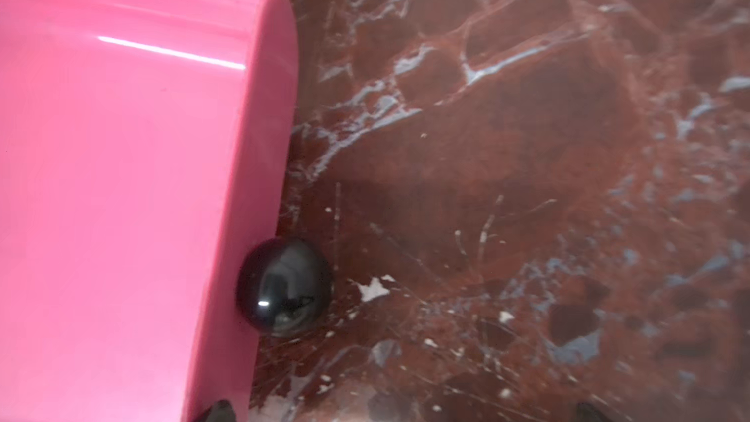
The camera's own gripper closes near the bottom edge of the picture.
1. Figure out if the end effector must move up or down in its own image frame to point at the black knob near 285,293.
Up.
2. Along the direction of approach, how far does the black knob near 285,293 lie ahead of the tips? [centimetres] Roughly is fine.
~2 cm.
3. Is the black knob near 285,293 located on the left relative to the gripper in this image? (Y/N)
Y.
